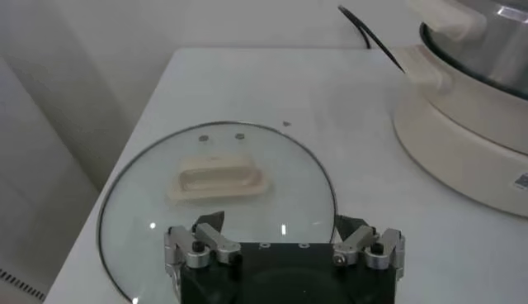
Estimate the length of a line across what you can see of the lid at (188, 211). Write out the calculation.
True size ≈ 28.5 cm
Endpoints: (99, 247), (317, 161)
Apparent size = √((317 − 99)² + (247 − 161)²) = 234 px
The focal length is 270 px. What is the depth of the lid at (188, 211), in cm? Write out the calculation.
Distance from the camera = focal length × true size ÷ apparent size = 270 × 28.5 ÷ 234 = 32.9 cm
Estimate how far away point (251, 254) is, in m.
0.156
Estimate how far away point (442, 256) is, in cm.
29.4
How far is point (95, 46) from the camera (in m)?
0.613
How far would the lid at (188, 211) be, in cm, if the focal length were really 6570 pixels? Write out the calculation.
Distance from the camera = focal length × true size ÷ apparent size = 6570 × 28.5 ÷ 234 = 800.2 cm
